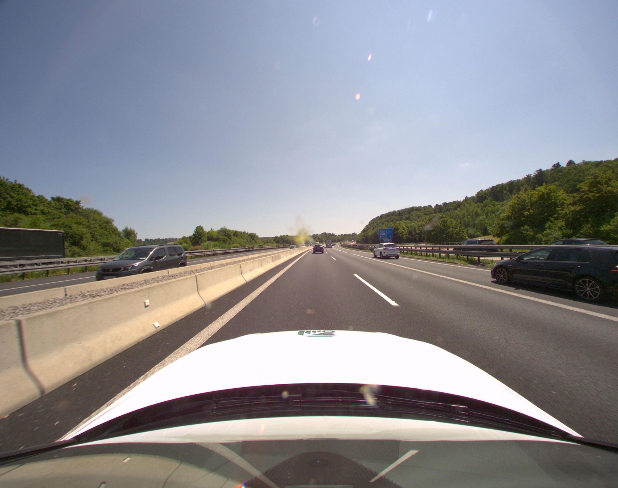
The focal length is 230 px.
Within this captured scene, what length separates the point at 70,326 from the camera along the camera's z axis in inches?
113

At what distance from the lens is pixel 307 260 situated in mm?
22888

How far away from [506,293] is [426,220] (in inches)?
2738

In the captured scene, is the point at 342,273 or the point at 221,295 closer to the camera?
the point at 221,295

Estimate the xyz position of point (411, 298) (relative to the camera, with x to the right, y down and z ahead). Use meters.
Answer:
(2.75, 1.54, 6.47)

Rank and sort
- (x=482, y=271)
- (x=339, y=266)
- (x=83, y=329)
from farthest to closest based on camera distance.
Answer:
(x=339, y=266) → (x=482, y=271) → (x=83, y=329)

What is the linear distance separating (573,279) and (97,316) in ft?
34.5

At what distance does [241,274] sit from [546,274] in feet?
33.4

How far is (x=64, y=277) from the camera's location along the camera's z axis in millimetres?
15527

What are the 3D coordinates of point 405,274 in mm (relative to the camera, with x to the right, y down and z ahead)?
(4568, 1554, 11458)

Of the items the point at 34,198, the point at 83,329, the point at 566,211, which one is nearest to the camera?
the point at 83,329

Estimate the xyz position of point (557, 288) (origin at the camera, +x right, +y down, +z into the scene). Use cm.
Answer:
(703, 131, 667)

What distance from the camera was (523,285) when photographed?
7.75m

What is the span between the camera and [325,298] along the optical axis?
6.50 meters

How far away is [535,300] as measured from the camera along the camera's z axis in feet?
20.1

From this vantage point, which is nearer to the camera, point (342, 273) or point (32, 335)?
point (32, 335)

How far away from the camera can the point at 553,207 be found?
109 feet

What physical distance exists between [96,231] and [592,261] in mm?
62323

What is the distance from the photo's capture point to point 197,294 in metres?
5.91

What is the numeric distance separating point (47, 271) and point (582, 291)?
2980 centimetres

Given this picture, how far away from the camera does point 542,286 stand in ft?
23.2

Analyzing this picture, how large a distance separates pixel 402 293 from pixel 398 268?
7.90 m

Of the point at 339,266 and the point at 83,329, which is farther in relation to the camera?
the point at 339,266
